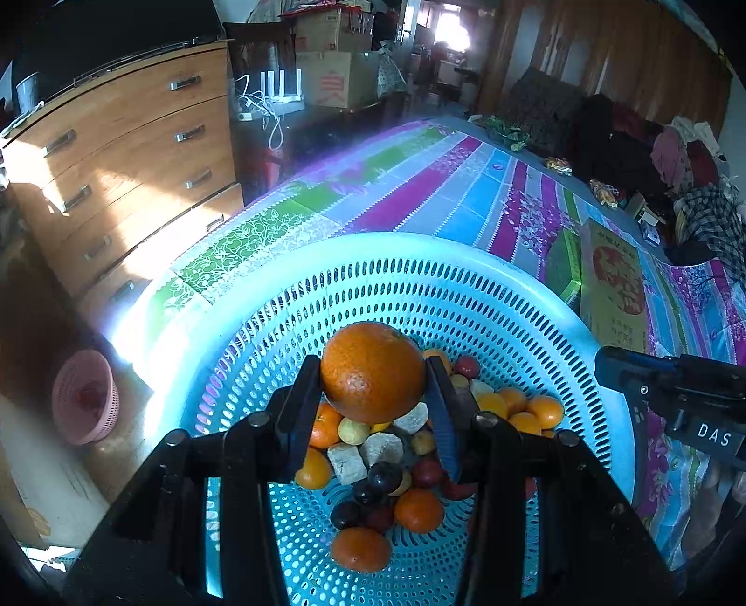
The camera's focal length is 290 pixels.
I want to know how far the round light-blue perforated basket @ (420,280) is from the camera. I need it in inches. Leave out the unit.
10.5
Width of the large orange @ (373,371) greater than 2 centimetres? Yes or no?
yes
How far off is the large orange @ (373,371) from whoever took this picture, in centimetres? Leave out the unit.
9.7
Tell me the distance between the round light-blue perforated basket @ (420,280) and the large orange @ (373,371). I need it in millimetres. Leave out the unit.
181
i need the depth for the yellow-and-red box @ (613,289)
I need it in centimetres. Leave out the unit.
27.7
